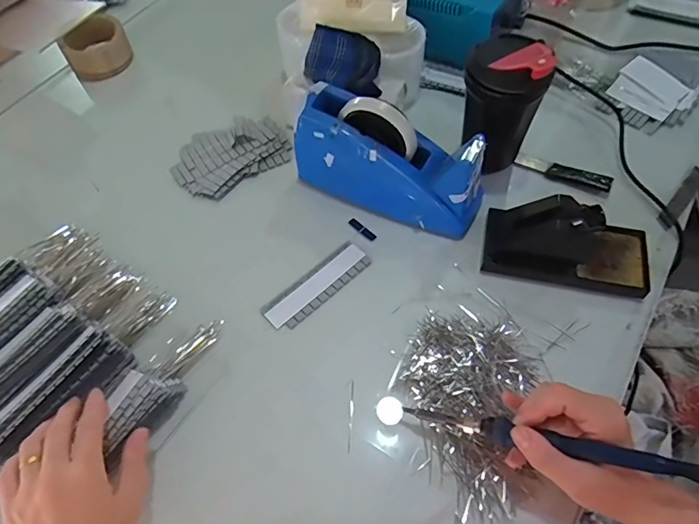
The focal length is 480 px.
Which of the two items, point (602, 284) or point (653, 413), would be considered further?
point (653, 413)

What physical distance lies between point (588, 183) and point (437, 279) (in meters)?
0.221

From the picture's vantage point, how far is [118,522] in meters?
0.357

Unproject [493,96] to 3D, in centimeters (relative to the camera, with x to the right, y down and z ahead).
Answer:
(14.4, -16.5, 48.5)

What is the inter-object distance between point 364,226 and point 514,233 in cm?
16.2

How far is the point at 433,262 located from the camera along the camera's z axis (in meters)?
0.528

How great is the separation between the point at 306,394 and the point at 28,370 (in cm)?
25.8

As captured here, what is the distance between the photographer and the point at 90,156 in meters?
0.683

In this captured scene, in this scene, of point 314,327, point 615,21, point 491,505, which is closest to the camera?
point 491,505

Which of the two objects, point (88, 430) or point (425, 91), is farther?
point (425, 91)

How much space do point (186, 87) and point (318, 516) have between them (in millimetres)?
617

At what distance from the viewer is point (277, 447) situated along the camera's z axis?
437mm

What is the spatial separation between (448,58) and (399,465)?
0.538 meters

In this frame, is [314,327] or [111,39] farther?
[111,39]

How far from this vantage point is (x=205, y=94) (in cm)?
71.8

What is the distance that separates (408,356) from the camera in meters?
0.467

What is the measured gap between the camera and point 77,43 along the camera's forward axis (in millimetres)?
711

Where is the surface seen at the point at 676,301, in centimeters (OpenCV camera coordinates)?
(58.7, 7.1, 87.8)

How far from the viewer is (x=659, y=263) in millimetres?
524

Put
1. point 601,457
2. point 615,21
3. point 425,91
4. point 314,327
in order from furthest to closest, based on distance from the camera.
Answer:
point 615,21 → point 425,91 → point 314,327 → point 601,457

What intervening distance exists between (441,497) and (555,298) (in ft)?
0.741

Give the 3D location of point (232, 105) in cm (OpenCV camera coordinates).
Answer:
(-17.3, -23.2, 70.4)

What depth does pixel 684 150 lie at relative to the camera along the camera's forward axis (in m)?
0.611
